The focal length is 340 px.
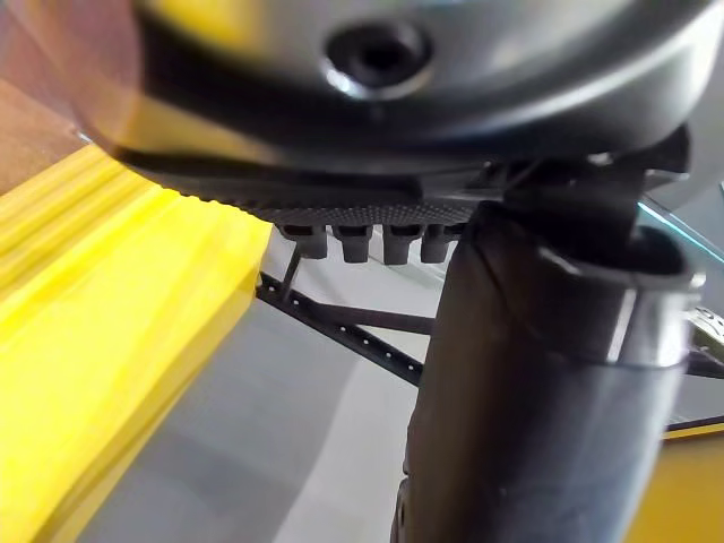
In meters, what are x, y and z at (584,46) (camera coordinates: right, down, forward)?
(0.023, -0.027, 0.038)

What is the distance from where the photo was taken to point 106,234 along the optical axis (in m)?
0.173

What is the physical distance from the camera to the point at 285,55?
40 millimetres

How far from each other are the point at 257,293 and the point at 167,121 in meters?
0.616

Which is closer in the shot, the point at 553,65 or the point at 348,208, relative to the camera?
the point at 553,65

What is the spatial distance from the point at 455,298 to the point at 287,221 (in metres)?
0.046

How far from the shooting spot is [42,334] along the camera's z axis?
167 millimetres

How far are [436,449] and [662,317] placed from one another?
4.4 centimetres

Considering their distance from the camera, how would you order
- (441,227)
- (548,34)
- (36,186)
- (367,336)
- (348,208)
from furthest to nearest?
(367,336)
(36,186)
(441,227)
(348,208)
(548,34)

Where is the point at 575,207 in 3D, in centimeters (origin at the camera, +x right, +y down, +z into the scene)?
(3.0, -1.3, 5.2)

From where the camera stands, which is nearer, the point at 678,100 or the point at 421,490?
the point at 678,100

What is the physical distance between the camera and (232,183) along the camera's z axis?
5.6cm

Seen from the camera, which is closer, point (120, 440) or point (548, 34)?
point (548, 34)

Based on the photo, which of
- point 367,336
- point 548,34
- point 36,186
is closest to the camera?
point 548,34

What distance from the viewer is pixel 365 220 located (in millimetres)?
80

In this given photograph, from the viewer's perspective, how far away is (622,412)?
0.049 m

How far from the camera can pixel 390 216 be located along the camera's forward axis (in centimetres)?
7.5

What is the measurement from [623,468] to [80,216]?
21.5cm

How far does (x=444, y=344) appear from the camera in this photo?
6.7cm

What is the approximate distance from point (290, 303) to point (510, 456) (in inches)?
23.93

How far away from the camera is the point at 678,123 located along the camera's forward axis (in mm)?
46

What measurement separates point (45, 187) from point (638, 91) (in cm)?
22.1

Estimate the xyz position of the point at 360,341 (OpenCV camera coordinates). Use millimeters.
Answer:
(-34, 101, 676)
